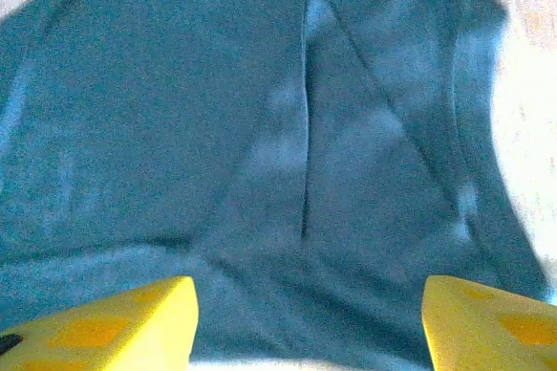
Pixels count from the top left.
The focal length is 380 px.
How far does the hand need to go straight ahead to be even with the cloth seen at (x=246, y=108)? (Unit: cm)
17.7 centimeters

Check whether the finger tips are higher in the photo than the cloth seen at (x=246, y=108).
no

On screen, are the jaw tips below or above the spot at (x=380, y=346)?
above

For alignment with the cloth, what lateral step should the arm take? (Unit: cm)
4.2 centimeters left

